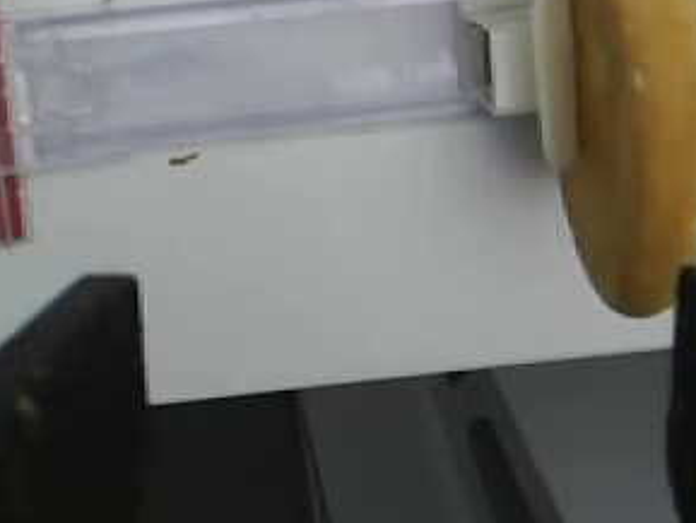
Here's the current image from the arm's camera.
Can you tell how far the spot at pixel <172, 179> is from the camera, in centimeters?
29.6 centimeters.

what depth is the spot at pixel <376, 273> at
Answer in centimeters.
30.6 centimeters.

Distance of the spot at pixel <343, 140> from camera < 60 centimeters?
Yes.

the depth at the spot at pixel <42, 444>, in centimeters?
9.4 centimeters.

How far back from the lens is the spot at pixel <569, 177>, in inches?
10.2 inches.

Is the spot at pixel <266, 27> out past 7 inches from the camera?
Yes.

